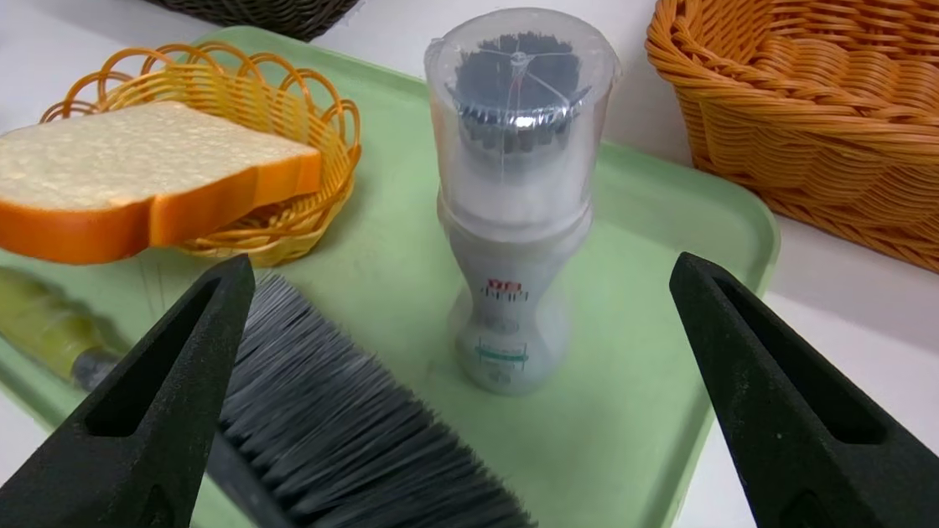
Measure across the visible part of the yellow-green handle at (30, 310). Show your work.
Real span ≈ 3.0 cm
Opposite edges: (6, 340), (48, 288)
Span in the image = √((48 − 6)² + (340 − 288)²) = 67 px
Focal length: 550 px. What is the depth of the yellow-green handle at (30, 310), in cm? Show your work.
Depth = focal length × real span / span in the image = 550 × 3.0 / 67 = 24.6 cm
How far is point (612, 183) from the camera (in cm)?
28.9
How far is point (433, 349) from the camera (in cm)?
25.0
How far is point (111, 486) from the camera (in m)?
0.06
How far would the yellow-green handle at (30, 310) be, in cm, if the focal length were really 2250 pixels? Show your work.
Depth = focal length × real span / span in the image = 2250 × 3.0 / 67 = 100.7 cm
